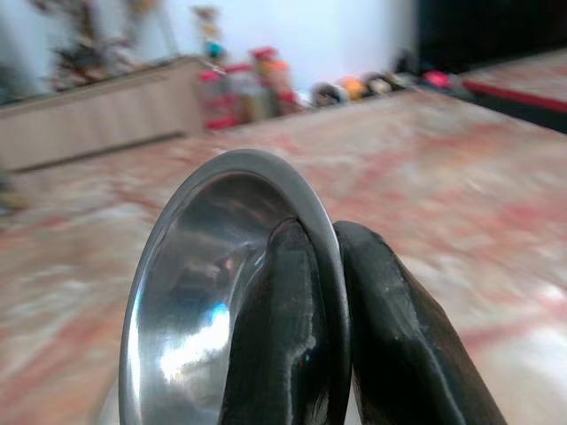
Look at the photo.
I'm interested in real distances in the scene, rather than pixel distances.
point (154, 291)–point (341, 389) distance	11.4 cm
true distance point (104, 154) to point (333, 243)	108.0 cm
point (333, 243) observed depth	7.8 cm
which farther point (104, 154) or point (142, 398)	Point (104, 154)
